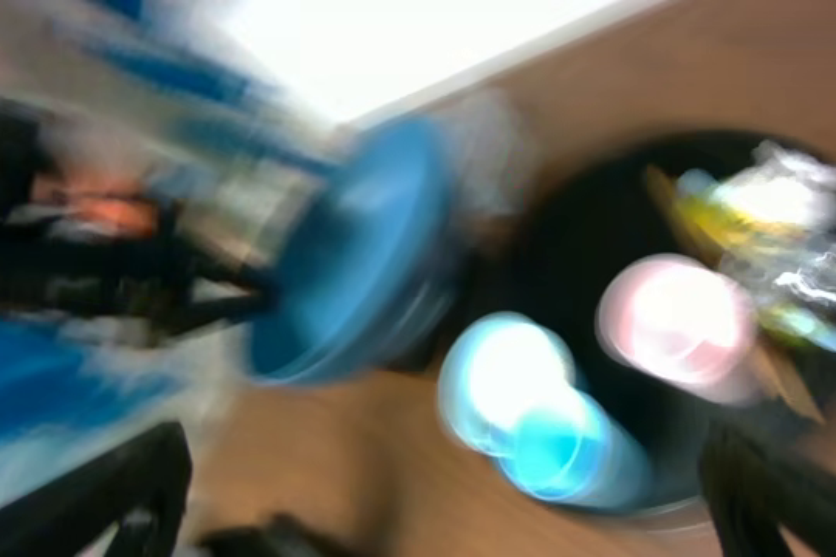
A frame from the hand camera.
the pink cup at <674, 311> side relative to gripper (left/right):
right
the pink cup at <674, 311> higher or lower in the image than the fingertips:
higher
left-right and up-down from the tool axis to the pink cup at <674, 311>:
right: 0.143 m / down: 0.079 m
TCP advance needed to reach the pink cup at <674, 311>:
0.206 m
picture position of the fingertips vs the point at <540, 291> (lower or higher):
lower
